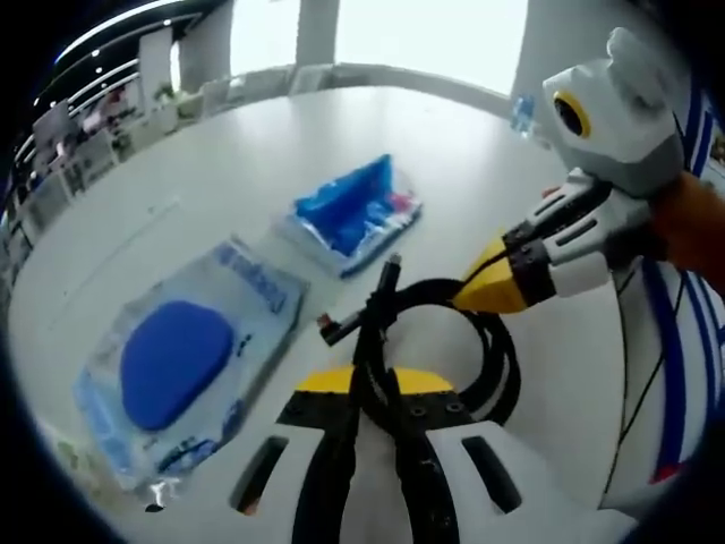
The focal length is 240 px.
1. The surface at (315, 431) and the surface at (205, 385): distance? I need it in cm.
9.8 cm
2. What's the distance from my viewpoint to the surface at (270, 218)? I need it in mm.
226 mm
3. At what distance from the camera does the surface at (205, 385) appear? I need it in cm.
10.8 cm
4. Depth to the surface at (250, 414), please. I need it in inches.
4.2 in
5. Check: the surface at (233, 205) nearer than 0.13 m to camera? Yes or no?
no
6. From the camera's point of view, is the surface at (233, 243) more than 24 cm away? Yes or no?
no
